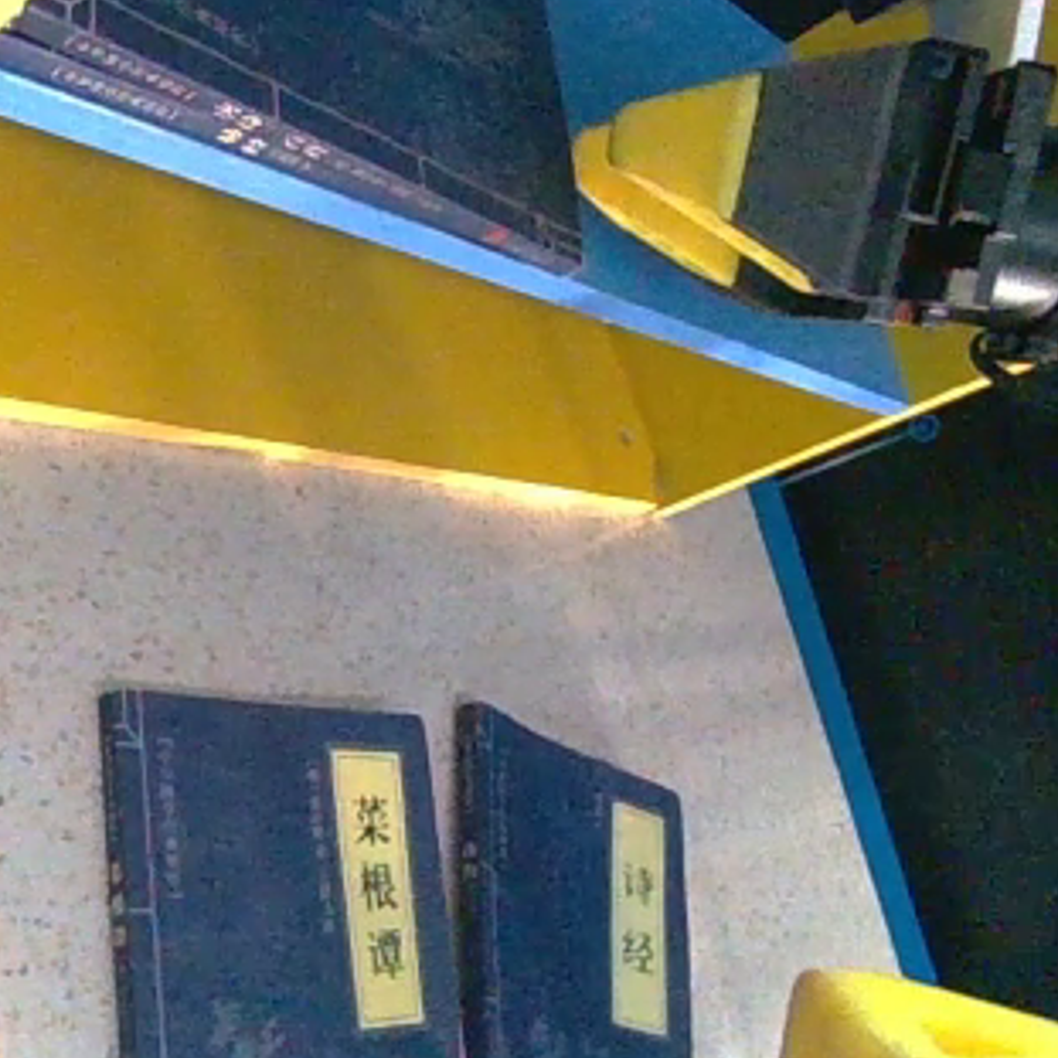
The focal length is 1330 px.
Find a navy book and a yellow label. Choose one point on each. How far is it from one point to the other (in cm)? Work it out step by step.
Navy book: at (277, 899), depth ≈ 41.7 cm
Yellow label: at (369, 773), depth ≈ 46.2 cm
Offset in the image plane ≈ 4.3 cm
Depth offset = 46.2 - 41.7 = 4.5 cm
Distance = √(offset in the image plane² + depth offset²) = √(4.3² + 4.5²) = 6.2 cm
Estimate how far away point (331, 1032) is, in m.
0.41
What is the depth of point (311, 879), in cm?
43.0
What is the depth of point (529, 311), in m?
0.65
